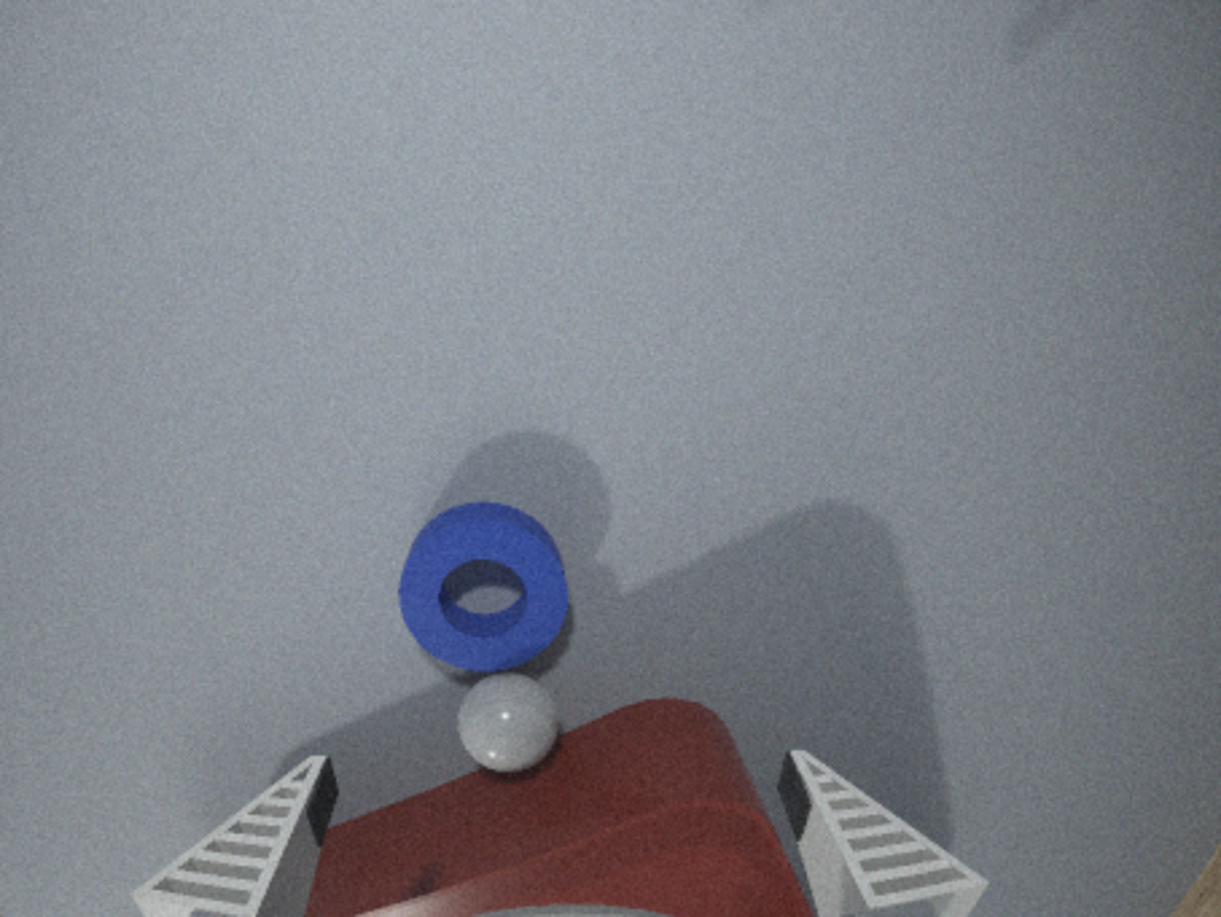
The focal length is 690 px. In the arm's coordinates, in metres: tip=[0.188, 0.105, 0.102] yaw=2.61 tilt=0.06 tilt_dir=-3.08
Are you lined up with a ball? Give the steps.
Ball: at (506, 722)
Going straight down, the gripper lands at: (535, 554)
Offset right in the picture ≈ -0.013 m
Offset up in the picture ≈ -0.060 m
Picture right, in the arm's axes = (cos(yaw), sin(yaw)) = (cos(2.61), sin(2.61)) = (-0.862, 0.507)
Picture up, in the arm's axes = (-sin(yaw), cos(yaw)) = (-0.507, -0.862)
Move = offset right × picture right + offset up × picture up = -0.013 × (-0.862, 0.507) + (-0.060) × (-0.507, -0.862) = (0.042, 0.045) m
Goal = tip + move = (0.188, 0.105) + (0.042, 0.045) = (0.230, 0.150) m
Distance to move = √(0.042² + 0.045²) = 0.062 m
Lined up (within 0.02 m)? 0.062 ≥ 0.02, so no
